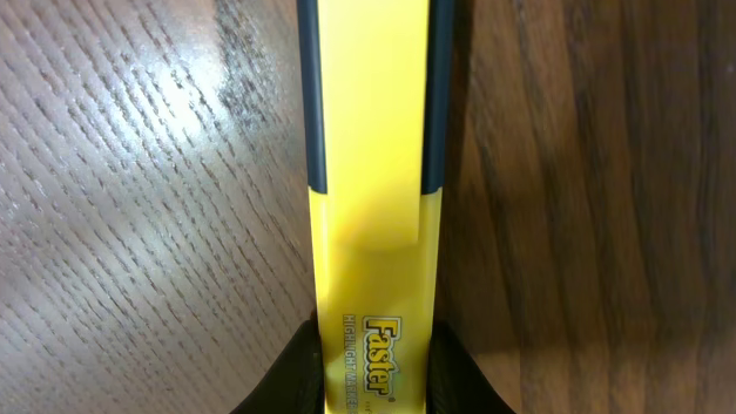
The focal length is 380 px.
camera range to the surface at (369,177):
66 mm
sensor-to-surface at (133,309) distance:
98 mm
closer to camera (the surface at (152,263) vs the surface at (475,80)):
The surface at (475,80)
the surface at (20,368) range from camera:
109 mm
